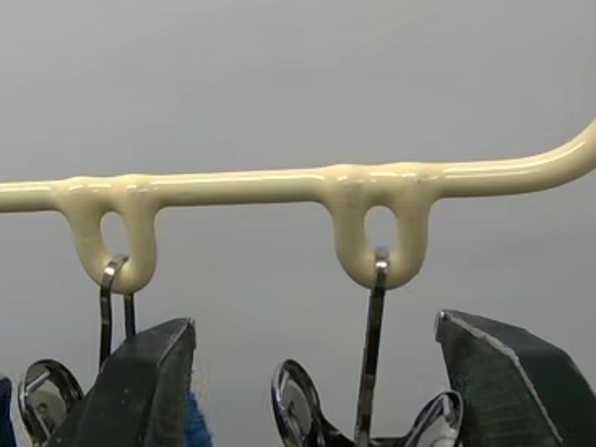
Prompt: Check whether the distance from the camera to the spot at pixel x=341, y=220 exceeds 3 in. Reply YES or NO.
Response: YES.

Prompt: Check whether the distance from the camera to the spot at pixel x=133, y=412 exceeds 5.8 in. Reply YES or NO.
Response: NO.

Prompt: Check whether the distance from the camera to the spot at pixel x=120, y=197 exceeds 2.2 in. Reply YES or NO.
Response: YES.

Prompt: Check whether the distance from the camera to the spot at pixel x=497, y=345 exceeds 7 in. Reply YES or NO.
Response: NO.

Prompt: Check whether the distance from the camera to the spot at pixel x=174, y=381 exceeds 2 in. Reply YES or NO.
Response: YES.

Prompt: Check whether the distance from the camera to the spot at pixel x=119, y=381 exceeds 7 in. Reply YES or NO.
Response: NO.

